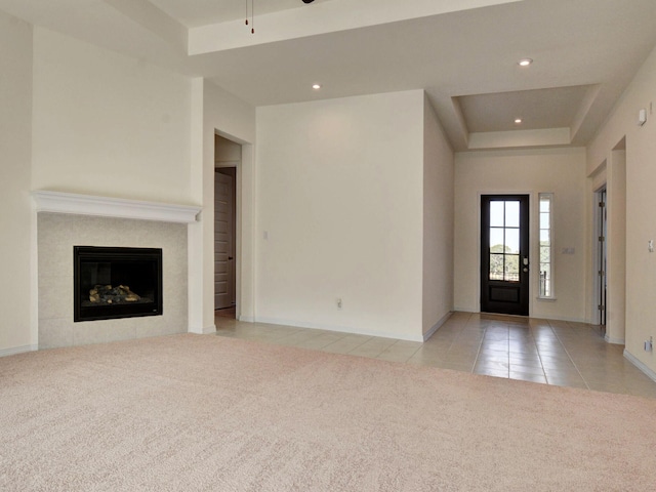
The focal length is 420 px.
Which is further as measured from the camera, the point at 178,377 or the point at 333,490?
the point at 178,377

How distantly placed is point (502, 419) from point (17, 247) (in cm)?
414

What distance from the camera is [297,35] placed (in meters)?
3.79

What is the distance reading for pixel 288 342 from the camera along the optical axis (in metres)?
4.63

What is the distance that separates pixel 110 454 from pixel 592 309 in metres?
6.92

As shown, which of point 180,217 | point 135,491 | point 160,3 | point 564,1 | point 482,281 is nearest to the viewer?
point 135,491

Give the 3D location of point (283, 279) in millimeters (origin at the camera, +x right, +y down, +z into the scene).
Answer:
(-604, 451, 5711)

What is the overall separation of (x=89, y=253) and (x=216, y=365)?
185 cm

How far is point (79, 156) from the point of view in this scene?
13.4 ft

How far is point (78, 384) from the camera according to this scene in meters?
2.99

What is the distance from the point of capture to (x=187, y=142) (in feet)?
16.3

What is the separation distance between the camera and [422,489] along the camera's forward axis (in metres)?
1.77

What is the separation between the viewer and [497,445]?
2199 mm

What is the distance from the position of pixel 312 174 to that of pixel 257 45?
1892 millimetres

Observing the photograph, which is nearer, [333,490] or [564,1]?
[333,490]

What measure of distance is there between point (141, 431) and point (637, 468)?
248 centimetres

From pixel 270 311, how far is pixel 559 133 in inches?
208

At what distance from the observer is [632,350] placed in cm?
411

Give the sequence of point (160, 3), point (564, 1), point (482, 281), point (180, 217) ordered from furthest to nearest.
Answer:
point (482, 281)
point (180, 217)
point (160, 3)
point (564, 1)

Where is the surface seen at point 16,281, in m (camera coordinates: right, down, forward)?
(-2.77, 0.32, 3.76)

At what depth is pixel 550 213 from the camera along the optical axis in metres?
7.05

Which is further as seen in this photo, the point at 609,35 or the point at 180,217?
the point at 180,217

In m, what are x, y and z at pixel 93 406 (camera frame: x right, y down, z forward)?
(-1.45, 0.99, 2.60)
